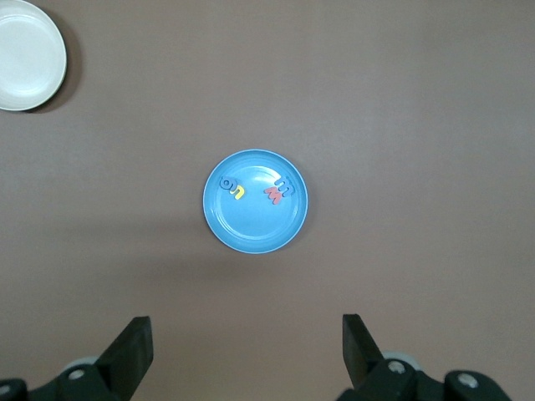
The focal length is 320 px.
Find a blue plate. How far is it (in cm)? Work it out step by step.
Location: (255, 198)
Opposite edges: (203, 201), (307, 201)
Span in pixels = 307 - 203 = 104 px
Real span ≈ 19.5 cm
Depth = focal length · real span / span in pixels = 320 · 19.5 / 104 = 60.0 cm
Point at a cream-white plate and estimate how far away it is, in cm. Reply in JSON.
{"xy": [32, 46], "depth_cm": 60.3}
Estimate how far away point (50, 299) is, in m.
0.648
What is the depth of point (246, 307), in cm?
64.8
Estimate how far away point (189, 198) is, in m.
0.631
